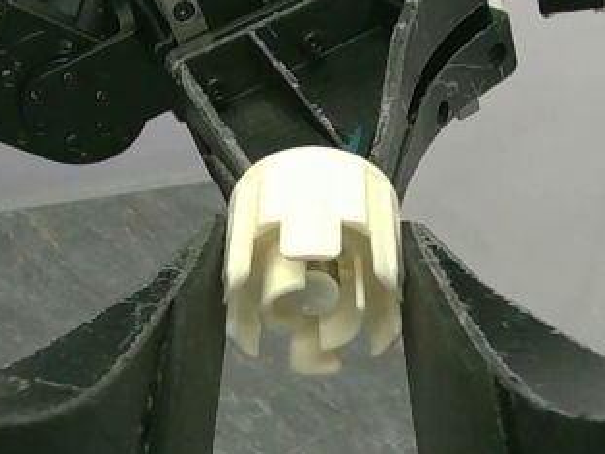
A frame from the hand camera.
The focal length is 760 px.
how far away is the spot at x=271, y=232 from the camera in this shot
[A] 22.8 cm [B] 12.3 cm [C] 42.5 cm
[B] 12.3 cm
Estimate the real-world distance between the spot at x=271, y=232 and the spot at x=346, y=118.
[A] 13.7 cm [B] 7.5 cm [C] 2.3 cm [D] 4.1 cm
[B] 7.5 cm
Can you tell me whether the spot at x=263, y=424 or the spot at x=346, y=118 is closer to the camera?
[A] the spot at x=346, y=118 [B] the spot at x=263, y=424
[A] the spot at x=346, y=118
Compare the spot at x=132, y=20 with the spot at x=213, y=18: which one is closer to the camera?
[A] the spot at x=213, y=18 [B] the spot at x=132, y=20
[A] the spot at x=213, y=18
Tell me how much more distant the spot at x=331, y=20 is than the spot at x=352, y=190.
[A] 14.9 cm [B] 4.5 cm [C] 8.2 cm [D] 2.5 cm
[C] 8.2 cm
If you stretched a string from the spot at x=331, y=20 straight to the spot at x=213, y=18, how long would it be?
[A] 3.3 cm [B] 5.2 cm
[A] 3.3 cm
